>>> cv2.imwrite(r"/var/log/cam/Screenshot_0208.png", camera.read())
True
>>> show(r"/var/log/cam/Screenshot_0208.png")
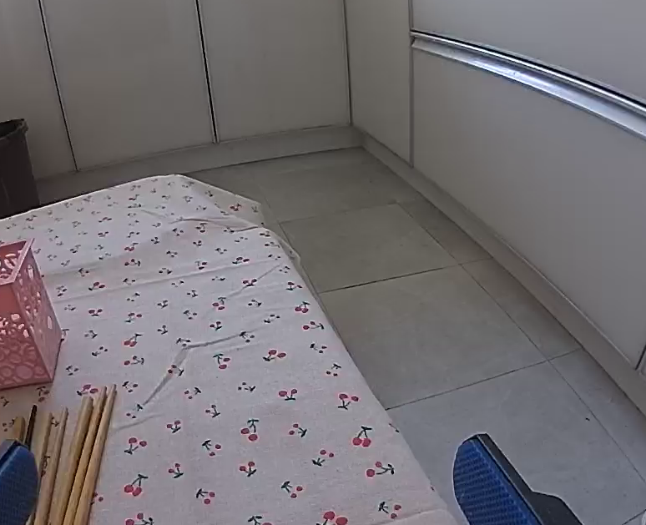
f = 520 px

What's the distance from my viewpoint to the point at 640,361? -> 59.5cm
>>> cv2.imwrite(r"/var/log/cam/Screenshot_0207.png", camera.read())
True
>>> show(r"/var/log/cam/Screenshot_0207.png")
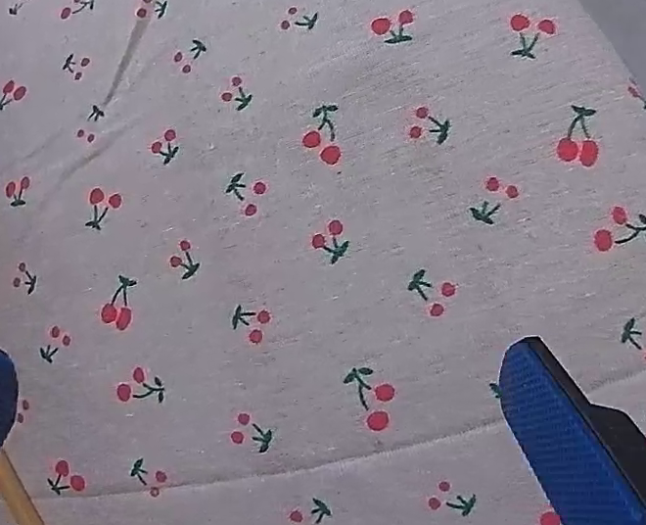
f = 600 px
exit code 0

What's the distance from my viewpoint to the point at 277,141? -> 18.3cm
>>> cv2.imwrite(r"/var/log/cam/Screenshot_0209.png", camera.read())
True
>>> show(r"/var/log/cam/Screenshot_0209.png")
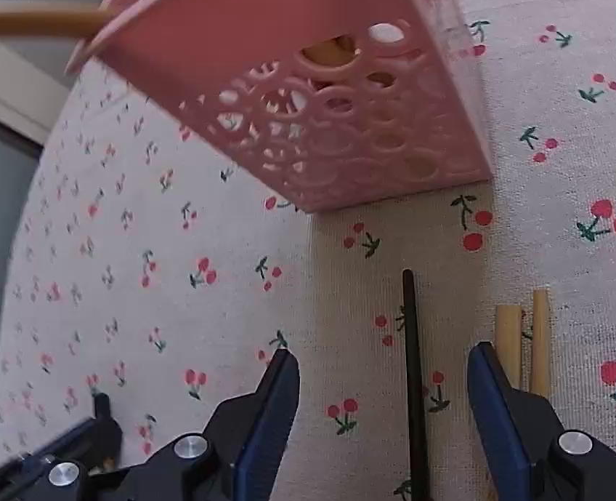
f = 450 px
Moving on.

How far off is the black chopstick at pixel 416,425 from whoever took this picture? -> 11.9cm
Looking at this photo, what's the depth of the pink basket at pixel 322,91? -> 9.8cm
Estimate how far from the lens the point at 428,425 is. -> 11.8cm
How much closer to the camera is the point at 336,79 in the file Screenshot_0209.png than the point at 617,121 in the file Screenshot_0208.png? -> 47.1cm
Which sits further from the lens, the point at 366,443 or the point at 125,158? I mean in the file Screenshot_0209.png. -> the point at 125,158
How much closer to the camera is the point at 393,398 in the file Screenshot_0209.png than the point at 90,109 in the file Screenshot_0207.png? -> 7.9cm
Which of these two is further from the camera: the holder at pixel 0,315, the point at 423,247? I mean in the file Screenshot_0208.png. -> the point at 423,247
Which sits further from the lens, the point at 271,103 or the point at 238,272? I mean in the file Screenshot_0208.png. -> the point at 271,103
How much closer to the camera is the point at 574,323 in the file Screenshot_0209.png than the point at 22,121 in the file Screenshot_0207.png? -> 11.2cm
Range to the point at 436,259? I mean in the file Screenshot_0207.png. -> 16.5cm
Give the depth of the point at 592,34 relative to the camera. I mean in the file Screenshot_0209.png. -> 12.2cm
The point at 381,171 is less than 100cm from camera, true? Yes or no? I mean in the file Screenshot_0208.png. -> no
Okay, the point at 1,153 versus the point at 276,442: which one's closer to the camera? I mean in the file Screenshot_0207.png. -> the point at 276,442
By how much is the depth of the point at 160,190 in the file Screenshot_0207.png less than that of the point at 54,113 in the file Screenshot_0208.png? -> 101.0cm
